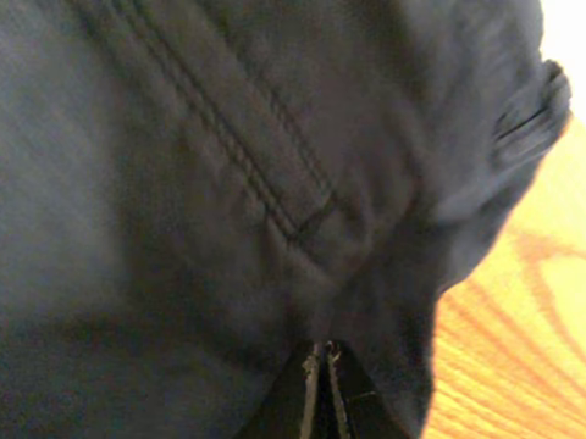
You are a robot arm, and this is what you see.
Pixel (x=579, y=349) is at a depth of 21.1 centimetres.
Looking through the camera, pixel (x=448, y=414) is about 16.4 centimetres away.
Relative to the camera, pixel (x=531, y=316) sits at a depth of 19.4 centimetres.
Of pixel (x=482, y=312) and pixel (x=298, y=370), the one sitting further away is pixel (x=482, y=312).
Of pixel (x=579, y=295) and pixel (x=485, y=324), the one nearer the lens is pixel (x=485, y=324).
